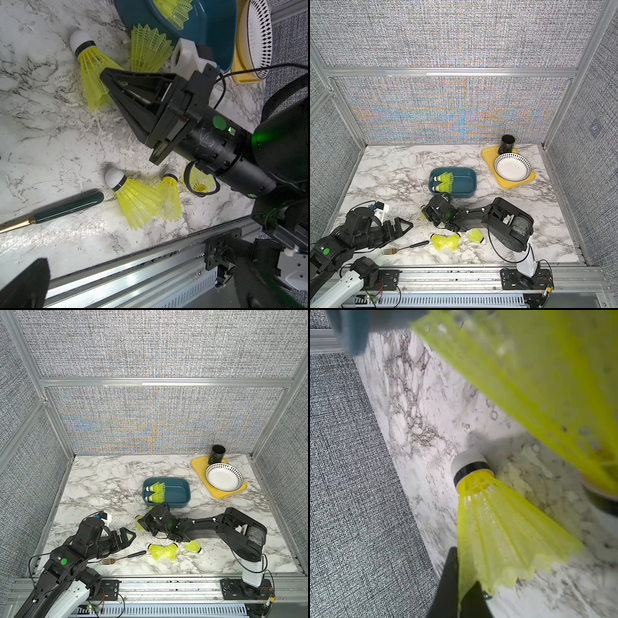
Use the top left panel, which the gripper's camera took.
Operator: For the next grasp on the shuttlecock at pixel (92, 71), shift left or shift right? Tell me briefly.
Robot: Relative to the end effector, the shuttlecock at pixel (92, 71) falls on the left.
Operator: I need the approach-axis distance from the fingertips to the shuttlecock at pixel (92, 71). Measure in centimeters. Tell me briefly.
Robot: The approach-axis offset between the TCP and the shuttlecock at pixel (92, 71) is 15.7 centimeters.
